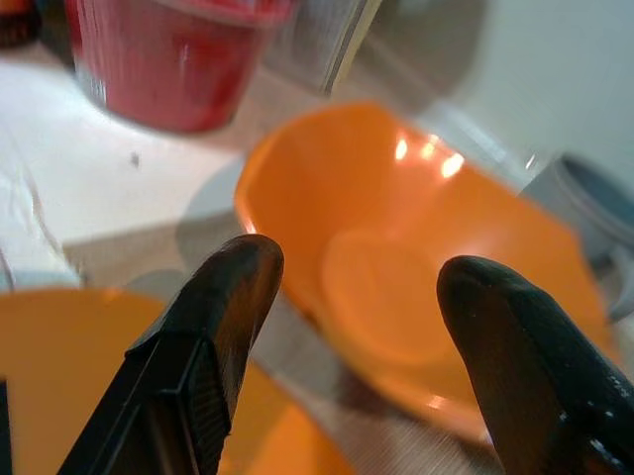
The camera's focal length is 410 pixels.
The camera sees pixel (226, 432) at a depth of 7cm.
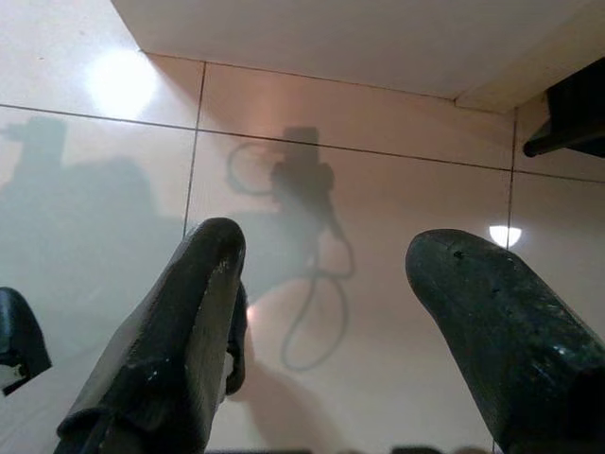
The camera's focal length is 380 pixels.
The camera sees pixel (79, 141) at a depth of 61cm.
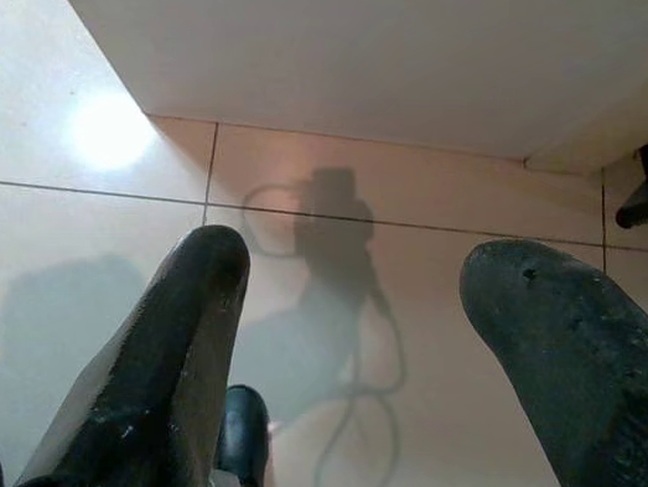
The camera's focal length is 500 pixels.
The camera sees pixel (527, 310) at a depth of 8cm.
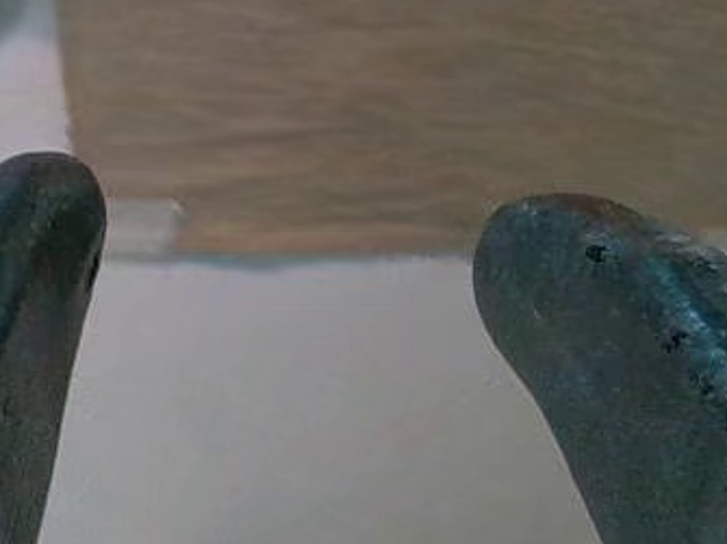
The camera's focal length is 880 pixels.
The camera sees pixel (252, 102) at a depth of 36cm.
